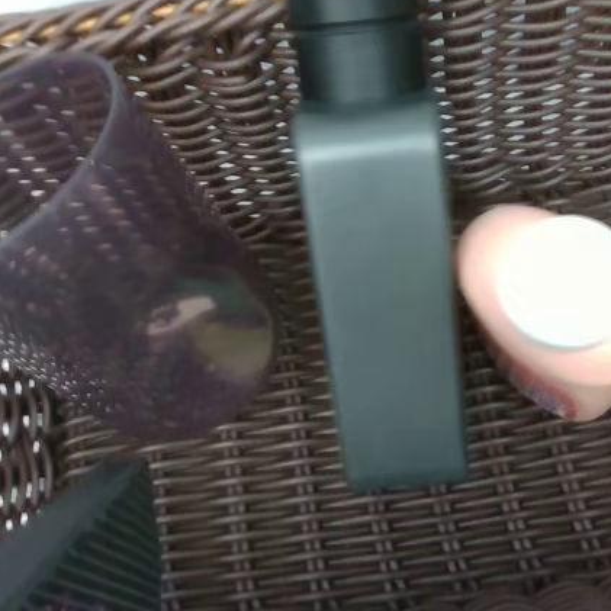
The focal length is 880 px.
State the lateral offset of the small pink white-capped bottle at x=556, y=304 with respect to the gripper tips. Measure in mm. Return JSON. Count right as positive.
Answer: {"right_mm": 30}
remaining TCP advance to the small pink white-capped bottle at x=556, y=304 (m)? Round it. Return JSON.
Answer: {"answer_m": 0.07}
